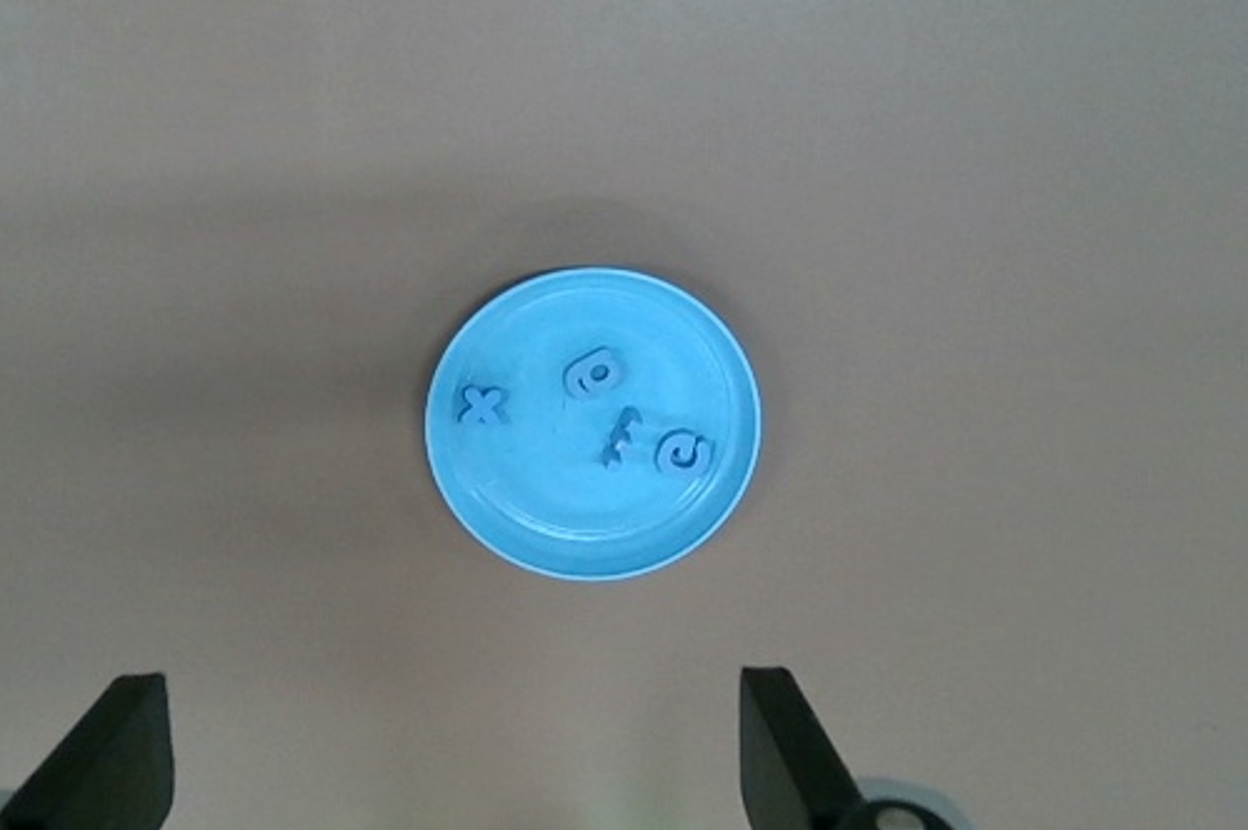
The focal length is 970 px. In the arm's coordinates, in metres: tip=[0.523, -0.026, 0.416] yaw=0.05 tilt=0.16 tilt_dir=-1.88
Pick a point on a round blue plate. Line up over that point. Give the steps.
Round blue plate: at (593, 416)
Going straight down, the gripper lands at: (531, 250)
Error right in the picture ≈ 0.037 m
Error up in the picture ≈ -0.101 m
Picture right, in the arm's axes = (cos(yaw), sin(yaw)) = (cos(0.05), sin(0.05)) = (0.999, 0.050)
Picture up, in the arm's axes = (-sin(yaw), cos(yaw)) = (-0.050, 0.999)
Move = error right * picture right + error up * picture up = 0.037 * (0.999, 0.050) + (-0.101) * (-0.050, 0.999) = (0.042, -0.099) m
Goal = tip + move = (0.523, -0.026) + (0.042, -0.099) = (0.565, -0.125) m
Distance to move = sqrt(0.042^2 + (-0.099)^2) = 0.108 m
Lined up to begin with (within 0.02 m)? 0.108 >= 0.02, so no
